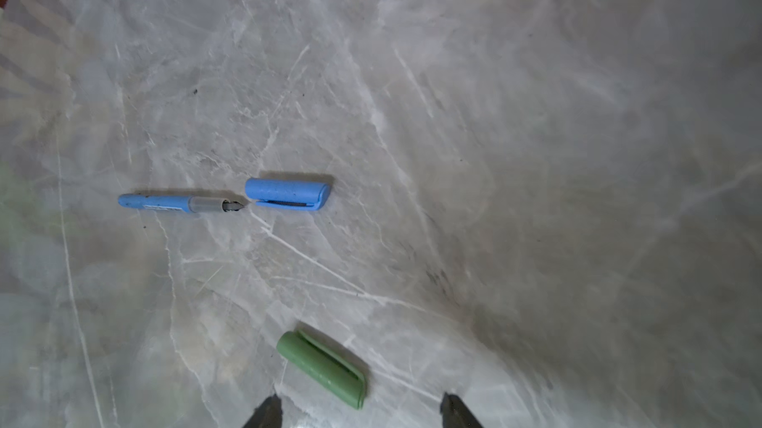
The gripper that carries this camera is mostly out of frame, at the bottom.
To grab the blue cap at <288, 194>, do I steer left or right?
Left.
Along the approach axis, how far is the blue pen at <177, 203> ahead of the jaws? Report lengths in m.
0.137 meters.
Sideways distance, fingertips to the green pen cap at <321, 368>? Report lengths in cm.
Left 2.1 centimeters.
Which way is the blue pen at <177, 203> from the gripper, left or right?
Left.
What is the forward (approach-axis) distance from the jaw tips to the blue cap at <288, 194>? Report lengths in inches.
4.4 inches.
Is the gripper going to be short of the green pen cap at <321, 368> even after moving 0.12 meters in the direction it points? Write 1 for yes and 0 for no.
0
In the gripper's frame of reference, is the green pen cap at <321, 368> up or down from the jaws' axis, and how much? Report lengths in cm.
Down 3.8 centimeters.
